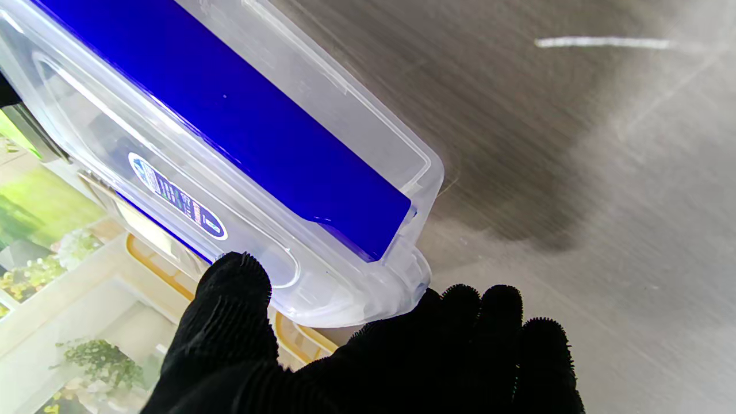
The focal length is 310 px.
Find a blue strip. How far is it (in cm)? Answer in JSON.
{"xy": [297, 180], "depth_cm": 9.2}
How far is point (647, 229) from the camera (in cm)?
12.1
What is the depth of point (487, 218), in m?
0.159
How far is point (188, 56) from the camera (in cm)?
8.9
